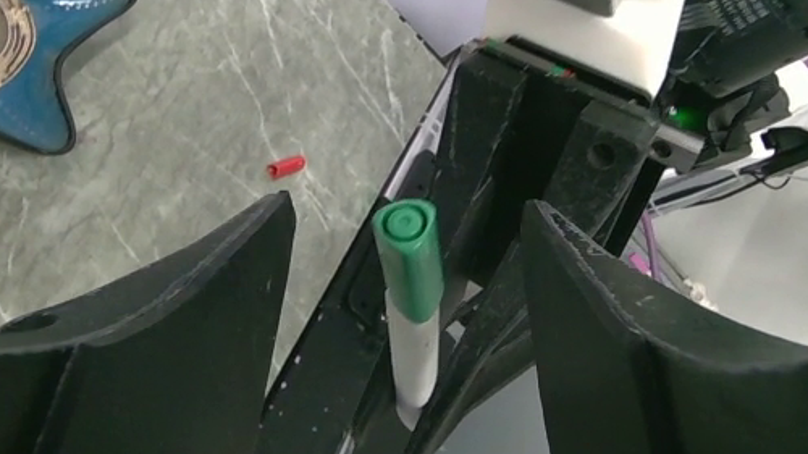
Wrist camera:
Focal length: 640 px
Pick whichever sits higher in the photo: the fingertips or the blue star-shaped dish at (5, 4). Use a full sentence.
In the photo, the blue star-shaped dish at (5, 4) appears higher than the fingertips.
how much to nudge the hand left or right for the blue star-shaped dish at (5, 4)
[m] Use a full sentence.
The horizontal offset in the image from the tool tip to the blue star-shaped dish at (5, 4) is 0.270 metres to the left.
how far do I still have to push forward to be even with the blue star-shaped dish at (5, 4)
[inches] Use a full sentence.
The blue star-shaped dish at (5, 4) lies ahead of the gripper tips, along the gripper axis, by 9.2 inches.
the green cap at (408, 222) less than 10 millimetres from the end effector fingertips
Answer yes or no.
No
